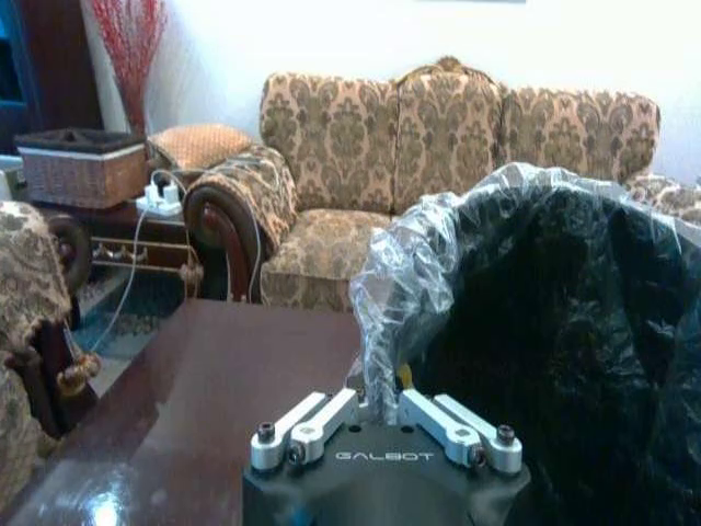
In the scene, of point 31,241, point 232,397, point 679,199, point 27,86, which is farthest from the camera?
point 27,86

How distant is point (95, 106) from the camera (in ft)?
7.368

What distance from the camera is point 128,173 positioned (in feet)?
5.573

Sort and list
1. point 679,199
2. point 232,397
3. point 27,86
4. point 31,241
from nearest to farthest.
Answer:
1. point 232,397
2. point 31,241
3. point 679,199
4. point 27,86

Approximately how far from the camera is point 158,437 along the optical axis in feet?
2.262

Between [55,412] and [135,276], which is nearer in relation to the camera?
[55,412]

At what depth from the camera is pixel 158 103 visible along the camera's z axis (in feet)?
7.383

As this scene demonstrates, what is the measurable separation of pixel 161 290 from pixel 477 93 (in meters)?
1.762

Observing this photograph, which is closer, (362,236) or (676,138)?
(362,236)

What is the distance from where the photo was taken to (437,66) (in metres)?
2.035

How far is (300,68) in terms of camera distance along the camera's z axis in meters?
2.146

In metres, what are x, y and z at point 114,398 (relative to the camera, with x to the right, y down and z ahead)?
(-0.518, 0.217, 0.759)

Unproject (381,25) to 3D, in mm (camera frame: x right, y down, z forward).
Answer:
(154, -1035, 2059)

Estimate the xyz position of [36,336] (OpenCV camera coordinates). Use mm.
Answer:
(-922, 159, 1022)

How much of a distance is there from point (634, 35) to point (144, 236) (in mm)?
2700

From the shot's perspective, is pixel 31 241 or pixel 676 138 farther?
pixel 676 138

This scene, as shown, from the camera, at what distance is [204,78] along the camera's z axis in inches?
86.38

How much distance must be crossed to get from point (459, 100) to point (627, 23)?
3.370 ft

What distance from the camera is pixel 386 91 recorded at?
75.56 inches

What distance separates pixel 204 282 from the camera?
1603mm

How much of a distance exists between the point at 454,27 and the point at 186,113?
5.515 feet

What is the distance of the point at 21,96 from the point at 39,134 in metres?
0.500

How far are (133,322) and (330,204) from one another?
1092mm
